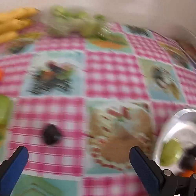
[request] Could you tell me how far apart the green fruit at (171,151) and the mango at (1,108) really are? Reply in plain English.
[reply] Going straight from the green fruit at (171,151) to the mango at (1,108) covers 26.8 centimetres.
[request] If you stretched a string from the spot at pixel (136,142) straight to the spot at pixel (71,52), how long would it be? Reply in plain English.
[reply] Measured point to point, the spot at pixel (136,142) and the spot at pixel (71,52) are 22.5 centimetres apart.
[request] distance camera the green fruit at (171,151)
Reply in plain English.
[reply] The estimated depth of the green fruit at (171,151) from the camera is 13.9 centimetres.
[request] Depth estimate for the plum at (51,134), please. Reply in plain English.
[reply] From the viewpoint of this photo, the plum at (51,134) is 14.3 centimetres away.
[request] Say whether the mango at (1,108) sits closer to the lens than the spot at pixel (179,134) does.
[reply] yes
